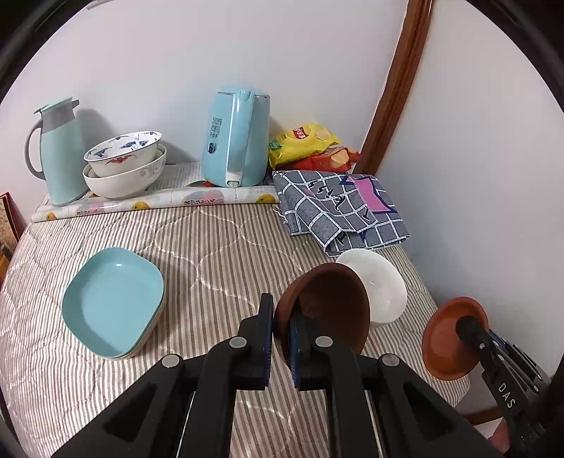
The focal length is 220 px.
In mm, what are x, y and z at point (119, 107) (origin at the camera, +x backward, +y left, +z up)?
(-329, 376, 327)

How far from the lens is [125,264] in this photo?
9.81 inches

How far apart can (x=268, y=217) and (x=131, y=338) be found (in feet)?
1.016

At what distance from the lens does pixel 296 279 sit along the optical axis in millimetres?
113

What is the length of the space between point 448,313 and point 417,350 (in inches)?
8.01

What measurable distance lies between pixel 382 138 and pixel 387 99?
0.439 feet

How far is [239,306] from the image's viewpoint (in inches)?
11.02

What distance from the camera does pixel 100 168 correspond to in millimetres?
280

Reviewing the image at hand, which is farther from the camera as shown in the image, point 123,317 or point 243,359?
point 123,317

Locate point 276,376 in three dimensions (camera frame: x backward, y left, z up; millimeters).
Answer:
(-224, 2, -156)

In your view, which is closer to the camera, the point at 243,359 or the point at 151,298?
the point at 243,359

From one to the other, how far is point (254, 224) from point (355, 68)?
0.514 meters

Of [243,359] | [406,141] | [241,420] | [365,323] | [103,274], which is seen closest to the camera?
[243,359]

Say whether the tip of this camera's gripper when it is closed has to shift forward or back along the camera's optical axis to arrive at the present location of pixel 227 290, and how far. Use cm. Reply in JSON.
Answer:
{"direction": "forward", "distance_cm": 16.0}

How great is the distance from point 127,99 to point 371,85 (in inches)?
25.75

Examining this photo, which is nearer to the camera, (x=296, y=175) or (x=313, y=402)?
(x=313, y=402)

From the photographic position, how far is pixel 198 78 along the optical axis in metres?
0.359

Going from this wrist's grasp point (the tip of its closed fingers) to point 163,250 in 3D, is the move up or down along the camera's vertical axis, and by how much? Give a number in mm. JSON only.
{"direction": "up", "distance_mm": 26}

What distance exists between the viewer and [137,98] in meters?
0.336

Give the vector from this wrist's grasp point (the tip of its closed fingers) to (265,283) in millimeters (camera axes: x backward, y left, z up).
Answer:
(-181, 18, -20)

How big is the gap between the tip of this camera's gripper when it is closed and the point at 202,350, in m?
0.161

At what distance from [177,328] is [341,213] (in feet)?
1.121

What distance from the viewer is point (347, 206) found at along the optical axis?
0.421 meters

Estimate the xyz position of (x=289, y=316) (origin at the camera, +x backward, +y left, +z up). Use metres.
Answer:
(-0.101, -0.005, -0.034)

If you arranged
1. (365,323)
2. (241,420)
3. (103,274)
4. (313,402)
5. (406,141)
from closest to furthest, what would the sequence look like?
1. (365,323)
2. (241,420)
3. (313,402)
4. (103,274)
5. (406,141)

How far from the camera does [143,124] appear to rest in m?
0.390

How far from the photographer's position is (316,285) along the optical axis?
13.5 centimetres
